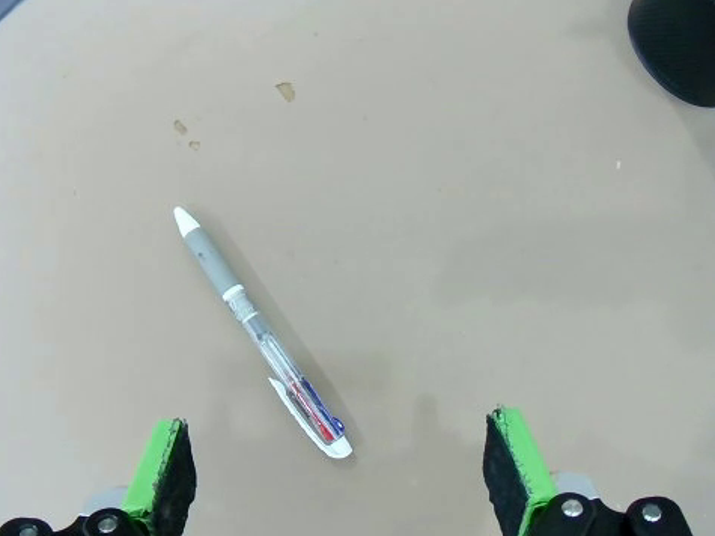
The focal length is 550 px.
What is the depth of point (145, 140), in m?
0.270
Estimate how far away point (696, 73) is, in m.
0.208
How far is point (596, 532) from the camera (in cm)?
9.3
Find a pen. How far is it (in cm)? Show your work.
Position in the image: (292, 384)
Edge pixels: (175, 219), (343, 456)
Apparent size = √((343 − 175)² + (456 − 219)²) = 291 px
Physical size ≈ 13.6 cm
Depth = focal length × physical size ÷ apparent size = 550 × 13.6 ÷ 291 = 25.7 cm
